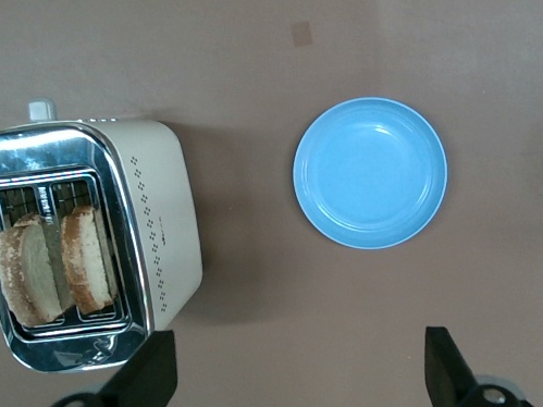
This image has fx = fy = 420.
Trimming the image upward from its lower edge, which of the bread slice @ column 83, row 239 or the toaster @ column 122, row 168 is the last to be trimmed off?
the toaster

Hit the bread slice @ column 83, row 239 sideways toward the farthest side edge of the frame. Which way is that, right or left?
right

